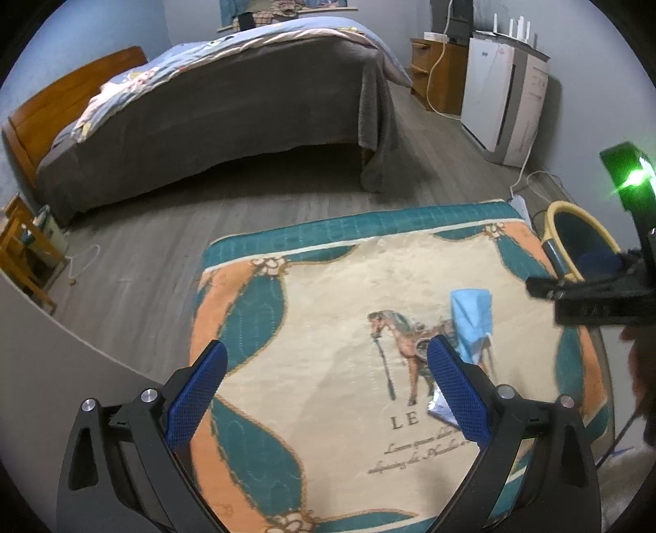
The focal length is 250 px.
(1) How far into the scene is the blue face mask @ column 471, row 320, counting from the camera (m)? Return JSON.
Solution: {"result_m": 0.222}
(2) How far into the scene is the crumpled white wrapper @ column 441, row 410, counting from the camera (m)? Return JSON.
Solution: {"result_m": 0.197}
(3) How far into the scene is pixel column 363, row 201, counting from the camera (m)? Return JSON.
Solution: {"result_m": 0.737}
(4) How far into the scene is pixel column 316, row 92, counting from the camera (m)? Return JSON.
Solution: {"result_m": 0.562}
